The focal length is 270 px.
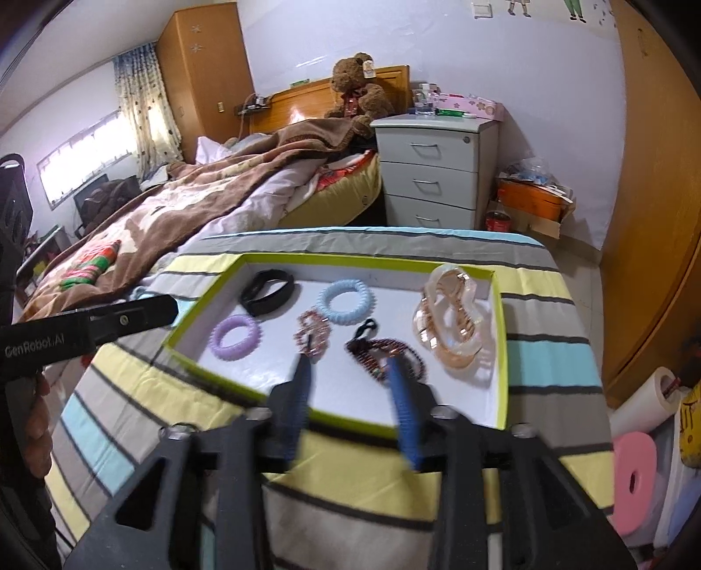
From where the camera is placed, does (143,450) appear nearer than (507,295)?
Yes

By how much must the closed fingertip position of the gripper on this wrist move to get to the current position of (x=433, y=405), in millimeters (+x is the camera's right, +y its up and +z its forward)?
(26, 0, -49)

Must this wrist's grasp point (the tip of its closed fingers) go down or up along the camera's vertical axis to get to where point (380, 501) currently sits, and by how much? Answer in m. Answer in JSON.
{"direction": "down", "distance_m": 0.088}

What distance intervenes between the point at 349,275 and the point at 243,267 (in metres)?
0.13

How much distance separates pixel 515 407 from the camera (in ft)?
0.50

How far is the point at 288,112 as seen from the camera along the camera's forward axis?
1550mm

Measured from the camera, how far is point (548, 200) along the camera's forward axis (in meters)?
0.80

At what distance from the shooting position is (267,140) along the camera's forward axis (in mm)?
1145

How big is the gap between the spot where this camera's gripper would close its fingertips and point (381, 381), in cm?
7.1

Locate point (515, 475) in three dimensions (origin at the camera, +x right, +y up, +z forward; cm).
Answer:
(4.4, -4.8, 4.9)

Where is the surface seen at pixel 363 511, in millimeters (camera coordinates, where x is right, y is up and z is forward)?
(9, -131, 123)

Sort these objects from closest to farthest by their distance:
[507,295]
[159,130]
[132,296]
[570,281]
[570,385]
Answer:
[570,385]
[507,295]
[132,296]
[570,281]
[159,130]

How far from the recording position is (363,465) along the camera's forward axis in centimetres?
14.7

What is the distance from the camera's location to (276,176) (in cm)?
77.3

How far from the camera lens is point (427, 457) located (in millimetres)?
63

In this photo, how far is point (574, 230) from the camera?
929mm

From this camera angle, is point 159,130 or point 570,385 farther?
point 159,130

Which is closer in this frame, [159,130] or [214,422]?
[214,422]

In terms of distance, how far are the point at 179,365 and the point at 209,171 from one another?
1398 mm

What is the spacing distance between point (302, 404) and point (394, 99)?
1.39 meters

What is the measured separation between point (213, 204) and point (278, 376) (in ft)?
2.64

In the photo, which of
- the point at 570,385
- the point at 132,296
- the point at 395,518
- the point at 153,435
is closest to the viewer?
the point at 395,518

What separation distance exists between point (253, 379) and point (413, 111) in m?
1.20

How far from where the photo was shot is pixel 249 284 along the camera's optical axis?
0.28 m

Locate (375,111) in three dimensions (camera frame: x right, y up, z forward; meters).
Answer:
(0.111, 0.763, 0.936)

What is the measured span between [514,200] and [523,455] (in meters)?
1.12

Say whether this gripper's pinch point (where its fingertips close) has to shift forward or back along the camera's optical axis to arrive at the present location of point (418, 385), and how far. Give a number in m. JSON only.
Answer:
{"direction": "back", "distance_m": 0.038}
